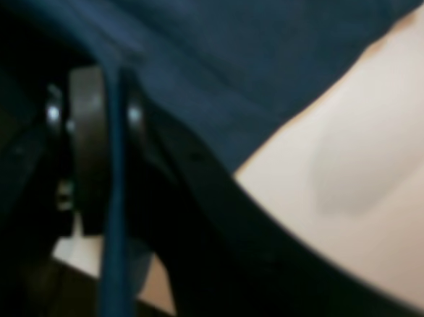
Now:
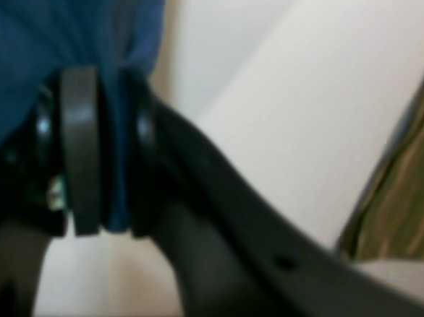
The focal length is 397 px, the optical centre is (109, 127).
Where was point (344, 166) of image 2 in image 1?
out of view
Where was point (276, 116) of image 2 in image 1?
out of view
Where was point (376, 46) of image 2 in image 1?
out of view
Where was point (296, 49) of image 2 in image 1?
out of view
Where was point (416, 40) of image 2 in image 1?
out of view
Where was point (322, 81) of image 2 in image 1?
out of view
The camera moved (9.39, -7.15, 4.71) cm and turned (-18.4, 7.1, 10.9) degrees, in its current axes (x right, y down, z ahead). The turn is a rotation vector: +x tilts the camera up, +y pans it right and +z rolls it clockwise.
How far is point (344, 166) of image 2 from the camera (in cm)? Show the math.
Match in image 1: out of view, so can't triangulate
Depth: about 27.8 cm
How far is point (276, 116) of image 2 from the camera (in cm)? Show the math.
Match in image 1: out of view, so can't triangulate
Depth: about 23.5 cm
